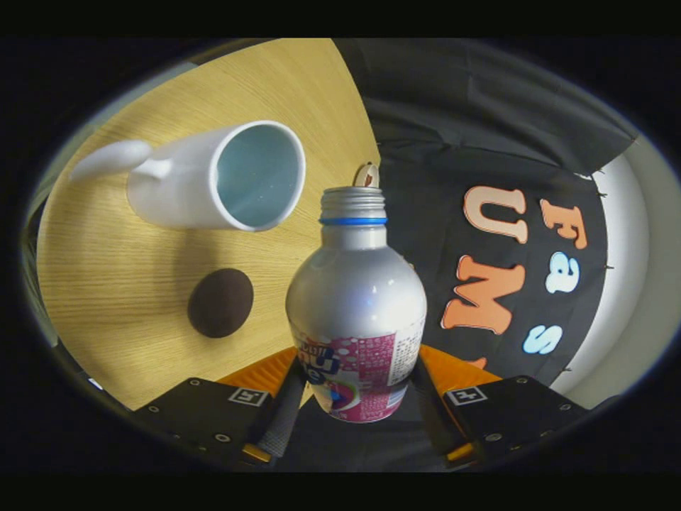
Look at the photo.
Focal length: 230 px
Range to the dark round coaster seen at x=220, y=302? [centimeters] Maybe 22.2 cm.
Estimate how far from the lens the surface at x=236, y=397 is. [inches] It's roughly 2.6 in from the lens.
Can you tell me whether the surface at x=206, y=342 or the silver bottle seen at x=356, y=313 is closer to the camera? Looks like the silver bottle seen at x=356, y=313.
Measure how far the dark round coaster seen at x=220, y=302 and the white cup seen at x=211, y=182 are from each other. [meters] Looks like 0.181 m.
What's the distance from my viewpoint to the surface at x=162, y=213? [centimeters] Depth: 10.8 cm.
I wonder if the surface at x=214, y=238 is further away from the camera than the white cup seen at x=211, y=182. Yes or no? Yes.
